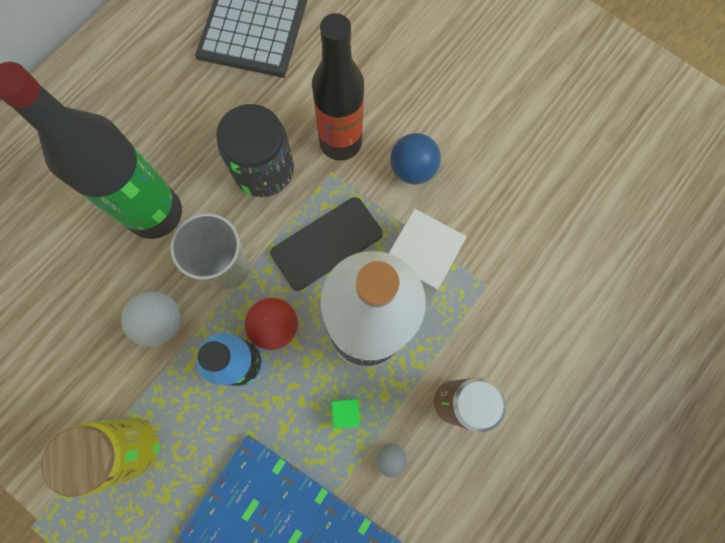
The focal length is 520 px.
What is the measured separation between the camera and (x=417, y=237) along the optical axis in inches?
24.25

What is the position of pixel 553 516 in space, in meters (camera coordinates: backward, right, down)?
(-0.613, 0.227, 0.291)

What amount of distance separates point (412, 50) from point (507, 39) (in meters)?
0.141

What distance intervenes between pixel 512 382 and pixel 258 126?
441mm

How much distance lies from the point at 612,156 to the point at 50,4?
31.88 inches

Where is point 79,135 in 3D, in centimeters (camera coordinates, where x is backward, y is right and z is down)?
(-46.7, -25.6, -12.3)

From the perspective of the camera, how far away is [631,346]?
66.1cm

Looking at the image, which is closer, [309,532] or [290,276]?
[309,532]

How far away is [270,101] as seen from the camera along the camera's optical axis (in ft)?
2.396

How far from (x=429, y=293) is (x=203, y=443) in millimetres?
330

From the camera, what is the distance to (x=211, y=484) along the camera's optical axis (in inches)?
24.13

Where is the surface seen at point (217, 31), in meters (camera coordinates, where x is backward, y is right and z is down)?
(-0.735, -0.207, -0.343)

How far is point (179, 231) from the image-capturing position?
570 millimetres

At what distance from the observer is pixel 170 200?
0.647 metres

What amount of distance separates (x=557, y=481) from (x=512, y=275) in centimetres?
25.8

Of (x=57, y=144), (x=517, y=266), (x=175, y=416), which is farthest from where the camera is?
(x=517, y=266)

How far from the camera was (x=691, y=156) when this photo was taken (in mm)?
724

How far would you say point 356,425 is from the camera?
60.1 centimetres

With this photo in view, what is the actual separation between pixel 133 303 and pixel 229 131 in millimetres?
230

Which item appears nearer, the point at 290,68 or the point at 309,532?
the point at 309,532

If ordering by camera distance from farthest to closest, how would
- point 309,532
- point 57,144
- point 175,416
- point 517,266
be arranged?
1. point 517,266
2. point 175,416
3. point 309,532
4. point 57,144

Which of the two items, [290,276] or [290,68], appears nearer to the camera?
[290,276]

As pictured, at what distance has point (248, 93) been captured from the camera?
2.404 feet
